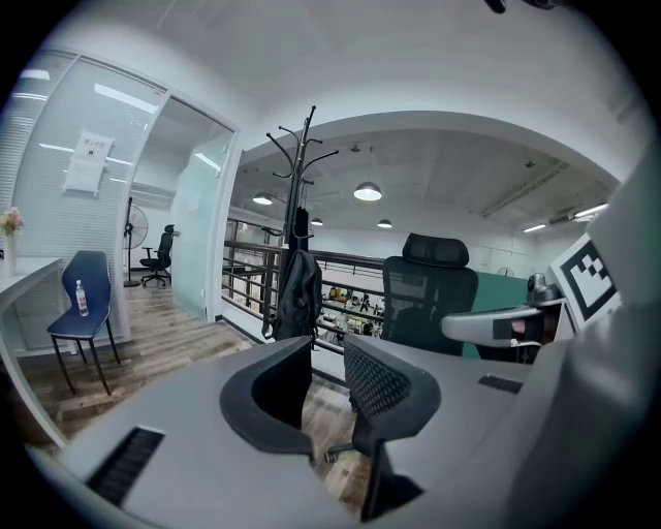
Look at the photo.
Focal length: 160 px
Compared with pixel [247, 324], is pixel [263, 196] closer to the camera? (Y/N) N
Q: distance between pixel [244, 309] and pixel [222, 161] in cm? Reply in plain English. 174 centimetres or so.
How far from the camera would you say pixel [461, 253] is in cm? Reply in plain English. The depth is 65 centimetres.
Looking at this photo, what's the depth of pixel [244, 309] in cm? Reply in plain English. The camera is 165 centimetres from pixel [244, 309].
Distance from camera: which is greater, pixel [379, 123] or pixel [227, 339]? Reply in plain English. Looks like pixel [227, 339].
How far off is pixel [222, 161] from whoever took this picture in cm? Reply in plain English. Looks like 139 centimetres.
